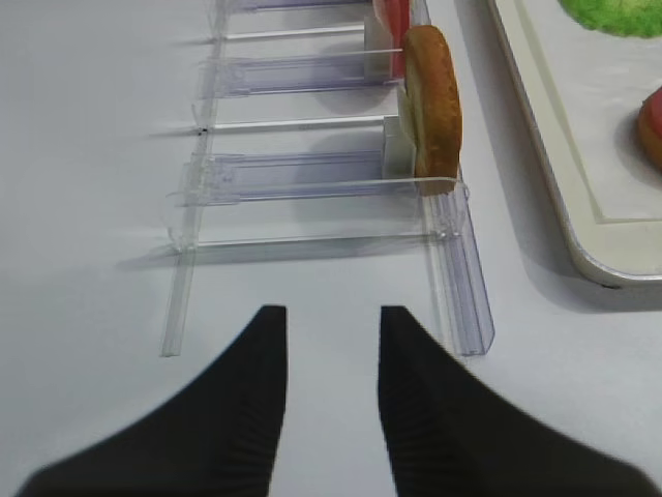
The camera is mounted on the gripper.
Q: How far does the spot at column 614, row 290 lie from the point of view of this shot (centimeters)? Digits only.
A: 29.5
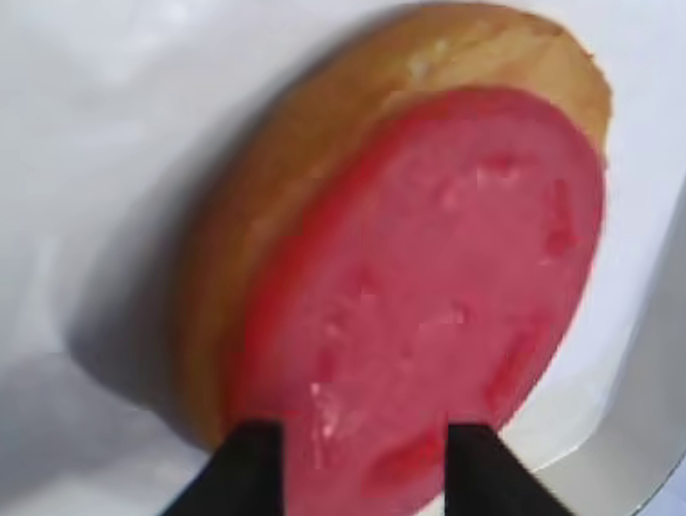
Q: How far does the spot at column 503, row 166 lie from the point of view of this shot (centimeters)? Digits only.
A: 13.8
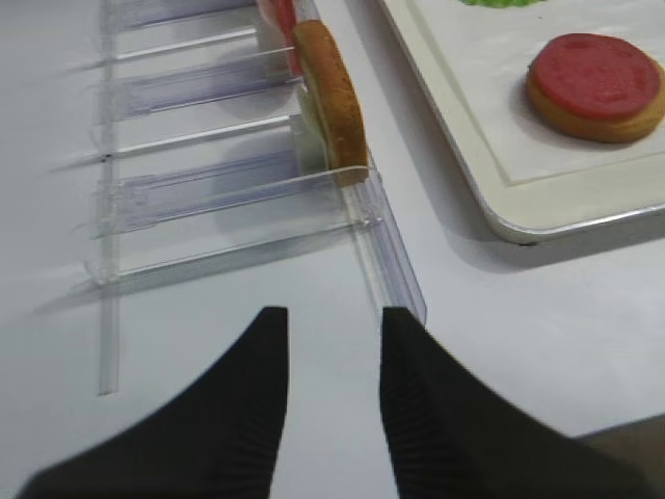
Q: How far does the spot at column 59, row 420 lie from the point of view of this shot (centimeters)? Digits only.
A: 27.0
